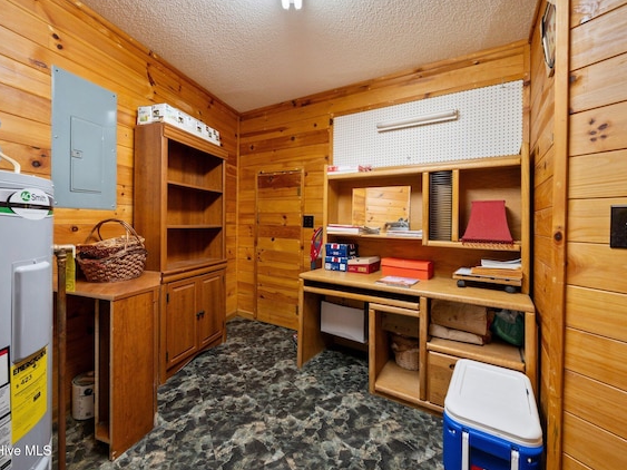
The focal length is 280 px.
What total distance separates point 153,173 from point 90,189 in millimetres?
400

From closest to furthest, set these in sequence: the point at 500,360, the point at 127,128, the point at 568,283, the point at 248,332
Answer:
the point at 568,283
the point at 500,360
the point at 127,128
the point at 248,332

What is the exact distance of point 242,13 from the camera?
1.80 meters

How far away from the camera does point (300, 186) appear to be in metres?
3.00

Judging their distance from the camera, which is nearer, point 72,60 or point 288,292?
point 72,60

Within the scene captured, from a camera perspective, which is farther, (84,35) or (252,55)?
(252,55)

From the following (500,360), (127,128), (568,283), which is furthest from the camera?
(127,128)

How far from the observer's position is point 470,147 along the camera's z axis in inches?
86.6

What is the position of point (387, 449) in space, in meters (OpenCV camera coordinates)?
(0.39, 1.15, 1.49)

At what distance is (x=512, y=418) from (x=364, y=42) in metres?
2.42

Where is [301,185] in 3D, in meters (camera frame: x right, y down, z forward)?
(-0.14, -0.54, 2.99)

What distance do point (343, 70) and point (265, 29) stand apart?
31.3 inches

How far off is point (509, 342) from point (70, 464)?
8.18ft

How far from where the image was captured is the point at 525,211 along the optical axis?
1743 millimetres

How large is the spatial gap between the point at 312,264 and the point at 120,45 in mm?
2256

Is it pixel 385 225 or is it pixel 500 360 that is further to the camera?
pixel 385 225

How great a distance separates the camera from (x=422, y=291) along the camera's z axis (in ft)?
5.82

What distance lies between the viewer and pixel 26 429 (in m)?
0.83

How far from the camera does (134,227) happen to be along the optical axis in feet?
6.88

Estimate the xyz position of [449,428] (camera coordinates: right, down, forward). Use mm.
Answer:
(556, 793, 1150)

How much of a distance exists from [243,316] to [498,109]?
3231mm

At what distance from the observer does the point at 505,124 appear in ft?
6.89

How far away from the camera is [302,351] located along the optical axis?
89.5 inches
